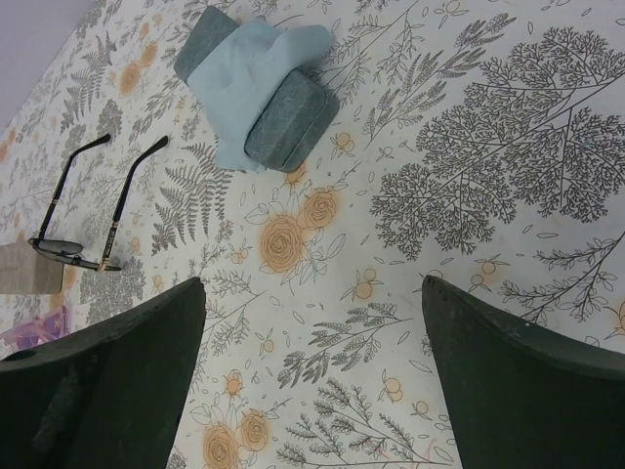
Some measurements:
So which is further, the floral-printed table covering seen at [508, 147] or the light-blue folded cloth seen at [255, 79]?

the light-blue folded cloth

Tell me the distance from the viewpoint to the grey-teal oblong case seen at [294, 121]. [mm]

256 millimeters

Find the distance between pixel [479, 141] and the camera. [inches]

8.7 inches

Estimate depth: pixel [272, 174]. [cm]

30.5 centimeters

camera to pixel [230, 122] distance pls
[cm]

28.5 centimeters

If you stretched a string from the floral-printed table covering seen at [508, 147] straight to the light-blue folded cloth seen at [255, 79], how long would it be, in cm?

17.3 centimeters

